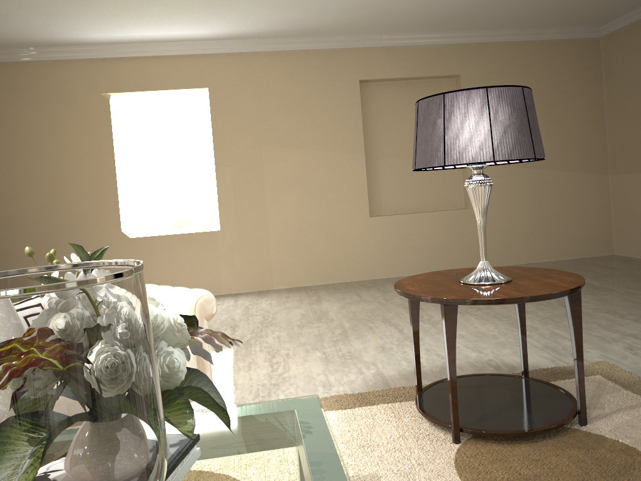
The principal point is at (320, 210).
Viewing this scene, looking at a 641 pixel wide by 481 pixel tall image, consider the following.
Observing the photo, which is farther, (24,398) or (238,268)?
(238,268)

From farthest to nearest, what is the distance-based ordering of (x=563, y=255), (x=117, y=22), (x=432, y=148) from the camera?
(x=563, y=255)
(x=117, y=22)
(x=432, y=148)

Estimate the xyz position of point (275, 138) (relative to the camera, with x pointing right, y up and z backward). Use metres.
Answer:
(-0.43, 0.69, -5.27)

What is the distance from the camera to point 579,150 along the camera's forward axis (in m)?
5.70

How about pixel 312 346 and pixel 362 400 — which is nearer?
pixel 362 400

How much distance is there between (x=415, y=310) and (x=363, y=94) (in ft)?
12.0

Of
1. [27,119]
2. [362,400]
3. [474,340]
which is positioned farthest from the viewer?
[27,119]

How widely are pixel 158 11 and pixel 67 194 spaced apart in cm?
189

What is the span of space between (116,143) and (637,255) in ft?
16.9

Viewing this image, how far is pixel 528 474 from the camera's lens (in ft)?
5.31

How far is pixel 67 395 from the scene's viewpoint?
517 mm

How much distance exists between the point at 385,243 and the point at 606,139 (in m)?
2.58

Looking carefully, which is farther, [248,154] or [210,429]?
[210,429]

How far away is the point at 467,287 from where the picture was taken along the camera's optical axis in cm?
196

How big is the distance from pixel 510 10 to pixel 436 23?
0.65 metres

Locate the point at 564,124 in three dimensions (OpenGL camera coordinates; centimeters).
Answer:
(250, 88, -567)

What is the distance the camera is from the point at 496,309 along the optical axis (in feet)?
12.3

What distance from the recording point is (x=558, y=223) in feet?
18.7

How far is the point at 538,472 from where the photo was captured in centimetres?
162

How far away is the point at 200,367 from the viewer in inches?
81.4

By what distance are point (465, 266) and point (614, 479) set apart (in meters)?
4.05

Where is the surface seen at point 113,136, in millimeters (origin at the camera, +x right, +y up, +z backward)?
(-1901, 679, -5095)

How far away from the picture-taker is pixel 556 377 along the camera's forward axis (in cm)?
238
